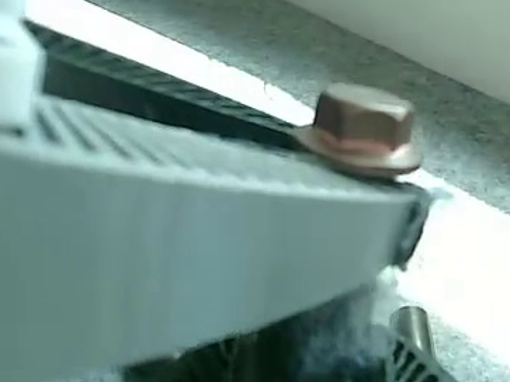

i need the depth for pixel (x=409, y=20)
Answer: Approx. 0.516 meters.
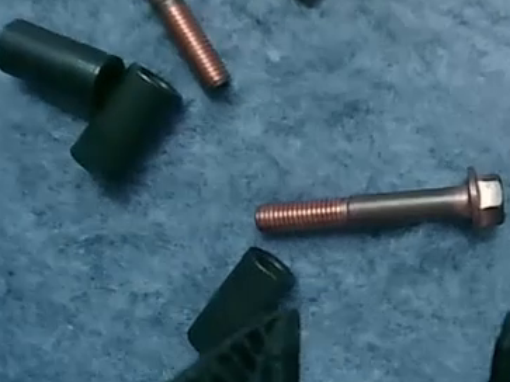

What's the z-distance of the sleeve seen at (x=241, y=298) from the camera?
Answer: Approx. 0.191 meters.
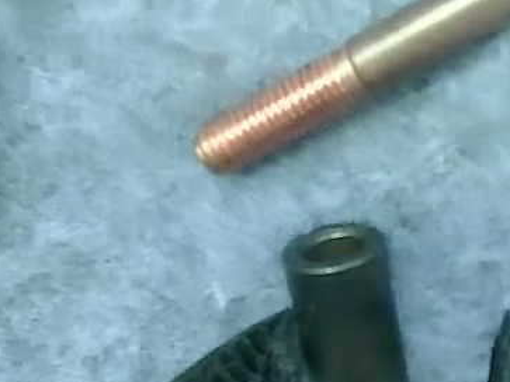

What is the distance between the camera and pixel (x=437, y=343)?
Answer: Approx. 0.118 meters.
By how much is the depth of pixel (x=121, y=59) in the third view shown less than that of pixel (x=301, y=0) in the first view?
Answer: 0.482 meters.
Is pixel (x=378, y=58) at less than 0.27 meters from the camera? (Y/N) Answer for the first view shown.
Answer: N.
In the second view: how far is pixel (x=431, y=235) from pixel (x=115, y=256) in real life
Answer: Approx. 0.103 meters.
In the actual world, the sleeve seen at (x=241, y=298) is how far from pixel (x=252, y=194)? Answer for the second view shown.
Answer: Approx. 0.034 meters.
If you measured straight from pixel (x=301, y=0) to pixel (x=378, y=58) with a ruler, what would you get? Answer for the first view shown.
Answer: Approx. 0.114 meters.
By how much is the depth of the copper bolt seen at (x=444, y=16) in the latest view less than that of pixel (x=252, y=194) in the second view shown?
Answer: 0.114 meters.
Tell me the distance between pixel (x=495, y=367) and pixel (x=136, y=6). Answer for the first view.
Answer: Approx. 0.418 meters.
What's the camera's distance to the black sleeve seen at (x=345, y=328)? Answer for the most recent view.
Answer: Approx. 0.103 meters.
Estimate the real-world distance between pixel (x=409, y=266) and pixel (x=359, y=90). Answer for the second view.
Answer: Approx. 0.056 meters.
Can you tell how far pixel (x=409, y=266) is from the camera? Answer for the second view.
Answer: Approx. 0.191 meters.
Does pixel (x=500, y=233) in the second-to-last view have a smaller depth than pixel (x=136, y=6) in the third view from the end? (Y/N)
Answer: Y.
